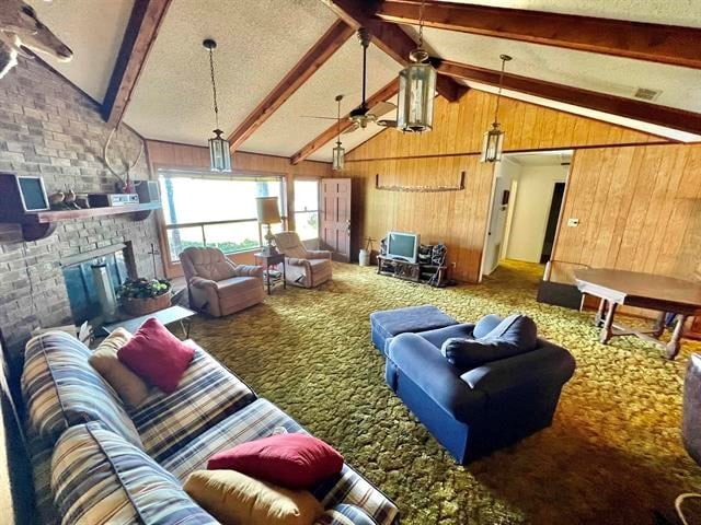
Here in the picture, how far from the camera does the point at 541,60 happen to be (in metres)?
2.62

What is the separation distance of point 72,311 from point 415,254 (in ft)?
15.3

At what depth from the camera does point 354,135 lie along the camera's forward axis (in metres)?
5.75

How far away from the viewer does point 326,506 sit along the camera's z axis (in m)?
1.03

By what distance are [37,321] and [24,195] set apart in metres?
0.96

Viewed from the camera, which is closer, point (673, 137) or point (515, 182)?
point (673, 137)

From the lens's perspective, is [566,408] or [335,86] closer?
[566,408]

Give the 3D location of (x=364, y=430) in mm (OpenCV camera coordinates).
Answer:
(96, 1177, 1980)

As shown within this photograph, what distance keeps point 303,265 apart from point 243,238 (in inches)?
77.9

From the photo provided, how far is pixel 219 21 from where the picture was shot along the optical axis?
2.46 meters

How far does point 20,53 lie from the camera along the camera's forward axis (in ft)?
5.01

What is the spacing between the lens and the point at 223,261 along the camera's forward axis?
411 cm

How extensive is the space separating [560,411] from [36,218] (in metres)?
4.05

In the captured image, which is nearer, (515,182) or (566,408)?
(566,408)

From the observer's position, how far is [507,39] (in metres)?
2.34

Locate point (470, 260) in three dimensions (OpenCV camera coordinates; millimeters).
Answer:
(2217, -30, 5230)

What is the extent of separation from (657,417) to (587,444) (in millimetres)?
751

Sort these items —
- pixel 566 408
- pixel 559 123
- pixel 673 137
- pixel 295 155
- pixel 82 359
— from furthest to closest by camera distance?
pixel 295 155
pixel 559 123
pixel 673 137
pixel 566 408
pixel 82 359

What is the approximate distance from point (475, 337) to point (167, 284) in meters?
3.58

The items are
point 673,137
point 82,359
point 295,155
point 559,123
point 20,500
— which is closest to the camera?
point 20,500

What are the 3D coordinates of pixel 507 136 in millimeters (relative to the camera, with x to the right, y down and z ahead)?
(2487, -2002, 4477)

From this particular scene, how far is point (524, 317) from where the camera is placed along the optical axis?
6.11ft

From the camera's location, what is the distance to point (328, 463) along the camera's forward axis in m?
1.04
